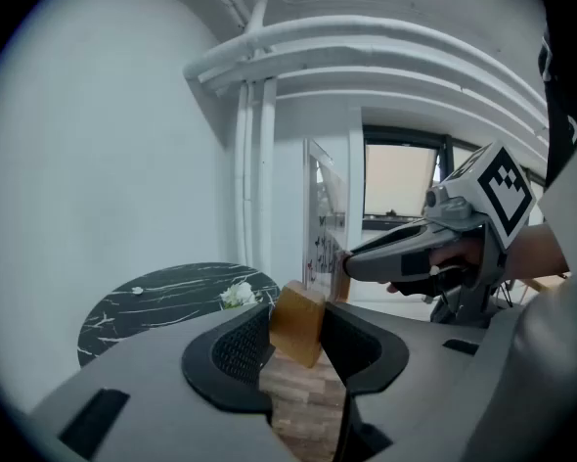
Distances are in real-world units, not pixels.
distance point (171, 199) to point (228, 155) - 0.610 m.
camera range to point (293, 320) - 0.082 m.
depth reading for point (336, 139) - 0.903 m.
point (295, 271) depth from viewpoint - 1.167 m.
